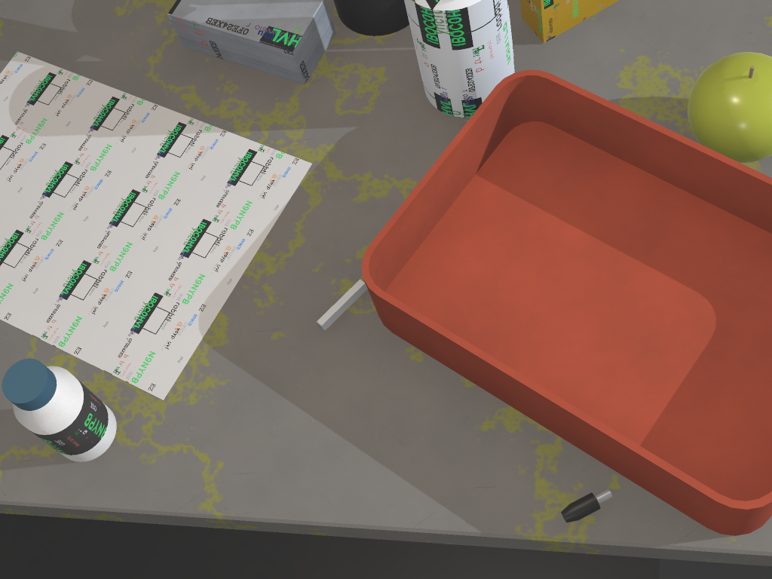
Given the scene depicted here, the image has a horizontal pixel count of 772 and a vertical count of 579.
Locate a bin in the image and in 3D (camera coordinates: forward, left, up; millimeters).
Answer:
(598,289), at (751, -144, 0)

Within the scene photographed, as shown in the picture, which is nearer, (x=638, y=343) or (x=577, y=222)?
(x=638, y=343)

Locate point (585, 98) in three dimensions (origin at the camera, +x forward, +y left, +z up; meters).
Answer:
(0.758, -0.136, 0.130)

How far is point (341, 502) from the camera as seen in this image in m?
0.718

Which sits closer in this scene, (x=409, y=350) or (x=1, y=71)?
(x=409, y=350)

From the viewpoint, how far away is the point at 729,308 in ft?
2.394

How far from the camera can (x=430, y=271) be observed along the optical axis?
2.557ft

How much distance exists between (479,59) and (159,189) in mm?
266

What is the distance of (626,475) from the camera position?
0.689 meters

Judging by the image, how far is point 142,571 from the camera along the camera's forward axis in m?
1.630

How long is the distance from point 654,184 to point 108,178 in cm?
41.4

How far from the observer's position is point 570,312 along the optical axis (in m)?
0.748

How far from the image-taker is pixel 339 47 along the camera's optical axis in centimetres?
88.7

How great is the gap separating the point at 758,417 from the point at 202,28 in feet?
1.654

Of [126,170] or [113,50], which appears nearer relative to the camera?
[126,170]

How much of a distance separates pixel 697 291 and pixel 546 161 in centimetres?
14.6

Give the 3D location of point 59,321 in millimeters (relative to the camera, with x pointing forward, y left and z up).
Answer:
(816, 240, -24)

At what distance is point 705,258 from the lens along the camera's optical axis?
748mm
